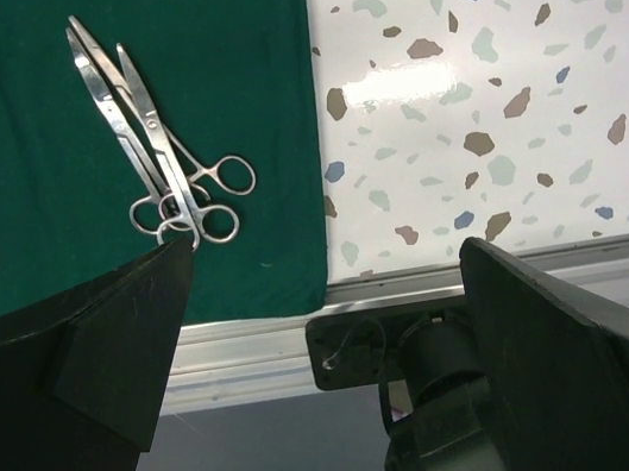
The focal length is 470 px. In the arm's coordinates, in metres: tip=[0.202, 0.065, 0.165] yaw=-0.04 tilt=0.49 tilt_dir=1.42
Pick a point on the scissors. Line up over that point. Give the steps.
Scissors: at (214, 173)
Going straight down, the gripper lands at: (314, 126)
Gap right in the image ~ -0.064 m
Gap up in the image ~ -0.029 m
Image right, in the arm's axes = (cos(yaw), sin(yaw)) = (cos(-0.04), sin(-0.04)) = (0.999, -0.040)
Image up, in the arm's axes = (-sin(yaw), cos(yaw)) = (0.040, 0.999)
Move = gap right * image right + gap up * image up = -0.064 * (0.999, -0.040) + (-0.029) * (0.040, 0.999) = (-0.065, -0.026) m
New position = tip + move = (0.202, 0.065) + (-0.065, -0.026) = (0.137, 0.039) m
Distance to move = sqrt((-0.065)**2 + (-0.026)**2) = 0.070 m
Lined up already (within 0.02 m)? 0.070 >= 0.02, so no
